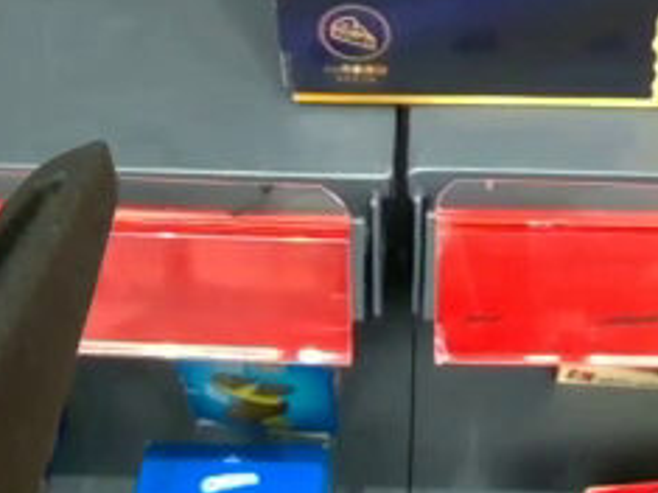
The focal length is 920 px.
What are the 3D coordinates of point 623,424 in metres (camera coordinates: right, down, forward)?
(0.188, 0.113, 0.576)

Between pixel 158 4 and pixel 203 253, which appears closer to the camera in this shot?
pixel 203 253

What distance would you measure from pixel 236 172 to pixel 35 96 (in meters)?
0.06

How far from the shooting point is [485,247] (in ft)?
0.69

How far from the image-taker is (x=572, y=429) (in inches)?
22.72

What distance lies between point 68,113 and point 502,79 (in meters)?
0.11

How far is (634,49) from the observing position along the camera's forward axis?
0.20 m

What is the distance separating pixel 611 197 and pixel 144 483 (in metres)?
0.32

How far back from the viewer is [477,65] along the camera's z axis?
8.39 inches

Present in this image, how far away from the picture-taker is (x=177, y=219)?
0.716 feet

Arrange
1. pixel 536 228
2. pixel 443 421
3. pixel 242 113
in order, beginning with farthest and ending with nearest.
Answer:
pixel 443 421 → pixel 242 113 → pixel 536 228

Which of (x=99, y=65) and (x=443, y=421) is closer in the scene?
(x=99, y=65)

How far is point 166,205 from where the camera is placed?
0.22 metres

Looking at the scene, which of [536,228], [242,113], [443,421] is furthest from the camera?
[443,421]

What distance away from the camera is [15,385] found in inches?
3.69

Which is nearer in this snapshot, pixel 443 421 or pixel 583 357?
pixel 583 357

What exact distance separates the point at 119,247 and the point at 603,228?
0.370ft

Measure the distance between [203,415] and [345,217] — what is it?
1.279 ft

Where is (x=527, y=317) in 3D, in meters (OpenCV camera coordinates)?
(0.047, 0.017, 0.214)

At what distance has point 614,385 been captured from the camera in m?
0.59

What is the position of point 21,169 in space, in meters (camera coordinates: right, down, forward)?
(-0.073, -0.019, 0.224)

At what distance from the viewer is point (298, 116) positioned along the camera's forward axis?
0.747ft

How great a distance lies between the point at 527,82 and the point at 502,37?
1.5cm
